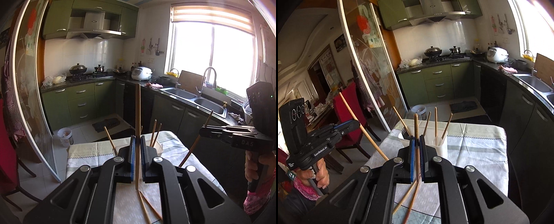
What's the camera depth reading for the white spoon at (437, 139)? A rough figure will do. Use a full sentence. Relative to the camera, the white spoon at (437, 139) sits at a depth of 28 centimetres.
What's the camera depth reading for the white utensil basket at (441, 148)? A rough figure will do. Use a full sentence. Relative to the camera, the white utensil basket at (441, 148) sits at a depth of 26 centimetres.
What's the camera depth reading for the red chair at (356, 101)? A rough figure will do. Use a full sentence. Relative to the camera, the red chair at (356, 101) sits at a depth of 113 centimetres.
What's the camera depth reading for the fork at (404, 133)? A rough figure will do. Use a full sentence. Relative to the camera, the fork at (404, 133) sits at a depth of 34 centimetres.
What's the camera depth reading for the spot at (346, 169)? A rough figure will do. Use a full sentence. Relative to the camera, the spot at (346, 169) sits at a depth of 124 centimetres.
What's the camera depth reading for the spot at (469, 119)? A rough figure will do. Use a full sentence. Relative to the camera, the spot at (469, 119) sits at a depth of 144 centimetres.
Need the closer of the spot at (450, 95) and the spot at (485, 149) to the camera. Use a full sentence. Of the spot at (485, 149) and the spot at (450, 95), the one nearer the lens is the spot at (485, 149).
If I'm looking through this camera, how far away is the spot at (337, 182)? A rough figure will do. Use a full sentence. The estimated depth of the spot at (337, 182) from the camera is 105 centimetres.
